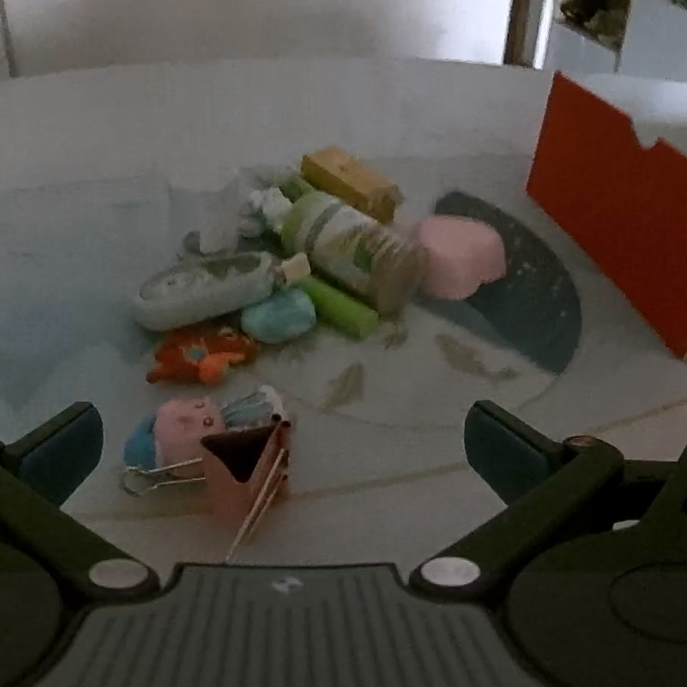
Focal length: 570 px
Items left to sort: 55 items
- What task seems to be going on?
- Picking up assorted small objects
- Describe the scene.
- A gripper faces a pale surface with a cluster of small, colorful items, including bottles, toy-like objects and a binder clip. A red panel or box stands at the right, and the surface has a printed design with fish-like shapes.
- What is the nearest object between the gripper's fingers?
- A pink binder clip
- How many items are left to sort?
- 55 items
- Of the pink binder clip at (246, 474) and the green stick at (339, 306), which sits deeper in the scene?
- The green stick.
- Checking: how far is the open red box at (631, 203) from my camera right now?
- Approx. 12.1 inches.
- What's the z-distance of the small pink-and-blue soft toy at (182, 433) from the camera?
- Approx. 8.1 inches.
